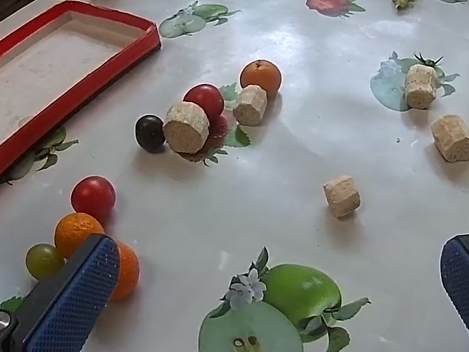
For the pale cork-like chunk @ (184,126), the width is four centimetres.
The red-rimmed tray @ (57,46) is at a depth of forty-four centimetres.
